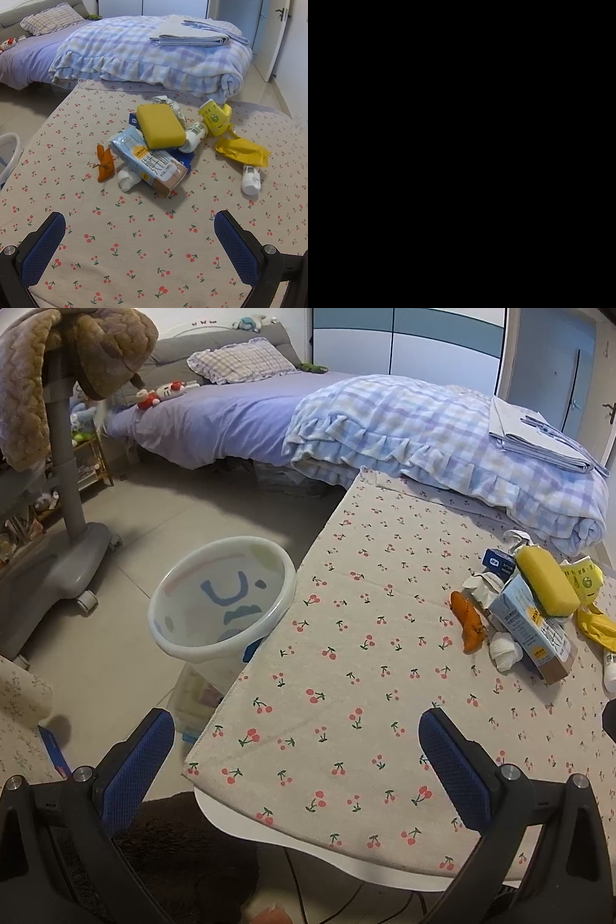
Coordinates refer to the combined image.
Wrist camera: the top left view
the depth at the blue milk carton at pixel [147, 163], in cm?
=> Approximately 24.4cm.
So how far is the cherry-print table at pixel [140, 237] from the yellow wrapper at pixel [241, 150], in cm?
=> Roughly 26.0cm in a straight line.
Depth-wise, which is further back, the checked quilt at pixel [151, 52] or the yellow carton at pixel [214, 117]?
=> I'd go with the checked quilt.
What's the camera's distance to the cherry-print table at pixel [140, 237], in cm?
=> I'd say 21.7cm.
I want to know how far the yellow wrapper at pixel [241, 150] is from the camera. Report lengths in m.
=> 0.307m, roughly.
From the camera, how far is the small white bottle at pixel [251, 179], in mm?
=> I'd estimate 262mm.
